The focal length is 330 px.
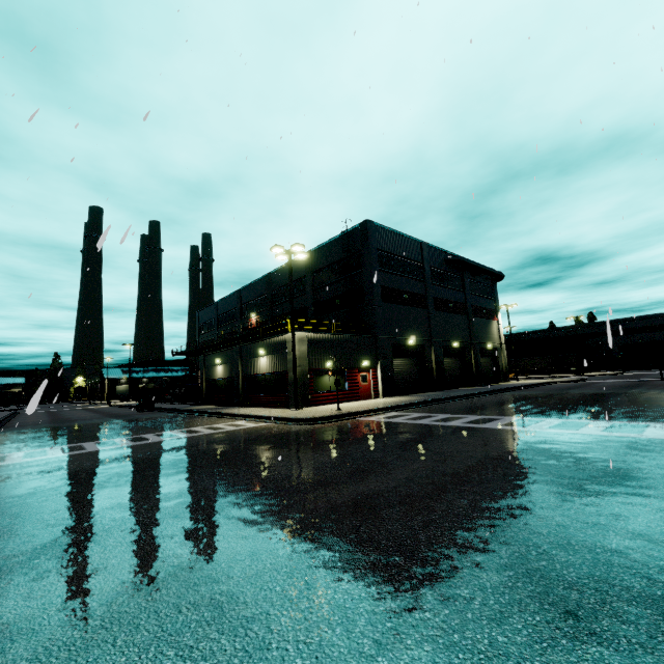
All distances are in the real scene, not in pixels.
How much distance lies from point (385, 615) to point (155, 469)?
7398 mm

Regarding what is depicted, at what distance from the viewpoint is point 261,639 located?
2.52 m

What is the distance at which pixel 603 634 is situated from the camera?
2365mm

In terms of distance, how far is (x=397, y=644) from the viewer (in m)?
2.39

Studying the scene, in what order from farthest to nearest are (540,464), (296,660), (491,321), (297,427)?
(491,321), (297,427), (540,464), (296,660)

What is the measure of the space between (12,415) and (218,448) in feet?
153

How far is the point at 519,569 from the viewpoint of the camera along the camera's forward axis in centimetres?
320

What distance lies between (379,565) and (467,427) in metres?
9.06

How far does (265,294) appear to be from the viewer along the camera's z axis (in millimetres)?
40938

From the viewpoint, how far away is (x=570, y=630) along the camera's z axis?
2420 mm

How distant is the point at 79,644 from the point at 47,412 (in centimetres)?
5631

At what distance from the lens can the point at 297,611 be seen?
9.18 feet

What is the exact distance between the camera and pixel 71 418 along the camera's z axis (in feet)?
95.3

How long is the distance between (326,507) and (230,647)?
106 inches

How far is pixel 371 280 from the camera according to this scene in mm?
27391

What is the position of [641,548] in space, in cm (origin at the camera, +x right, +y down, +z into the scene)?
(319, 223, 342)

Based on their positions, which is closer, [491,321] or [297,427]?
[297,427]

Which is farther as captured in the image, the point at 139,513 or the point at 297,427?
the point at 297,427

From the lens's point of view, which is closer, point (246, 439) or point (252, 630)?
point (252, 630)

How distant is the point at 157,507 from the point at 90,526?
90 centimetres

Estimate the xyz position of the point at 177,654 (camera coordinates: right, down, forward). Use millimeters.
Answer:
(-1127, 2356, 2428)

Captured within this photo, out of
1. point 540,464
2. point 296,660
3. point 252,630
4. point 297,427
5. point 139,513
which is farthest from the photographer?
point 297,427

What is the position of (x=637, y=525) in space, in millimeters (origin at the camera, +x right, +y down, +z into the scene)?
(3590, 2273, 3900)
